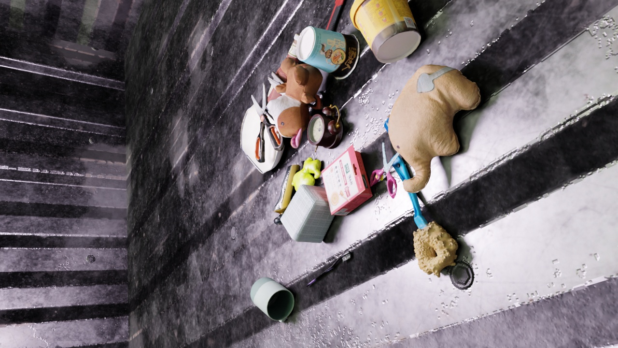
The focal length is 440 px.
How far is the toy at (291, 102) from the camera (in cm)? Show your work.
Edges: (295, 58), (295, 148)
Real size across the view: about 22.3 cm
Apparent size = 148 - 58 = 90 px
Distance from the camera = focal length * real size / apparent size = 440 * 22.3 / 90 = 109.0 cm
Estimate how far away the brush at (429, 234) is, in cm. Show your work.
Edges: (391, 164), (455, 263)
Real size across the view: about 21.6 cm
Apparent size = sqrt((455 - 391)^2 + (263 - 164)^2) = 118 px
Distance from the camera = focal length * real size / apparent size = 440 * 21.6 / 118 = 80.5 cm
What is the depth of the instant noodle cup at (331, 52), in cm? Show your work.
Edges: (294, 47), (358, 60)
Real size across the view: about 15.2 cm
Apparent size = sqrt((358 - 294)^2 + (60 - 47)^2) = 65 px
Distance from the camera = focal length * real size / apparent size = 440 * 15.2 / 65 = 102.9 cm
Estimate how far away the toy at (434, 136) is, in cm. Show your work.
Edges: (458, 69), (405, 191)
Real size across the view: about 23.6 cm
Apparent size = sqrt((458 - 405)^2 + (191 - 69)^2) = 133 px
Distance from the camera = focal length * real size / apparent size = 440 * 23.6 / 133 = 78.1 cm
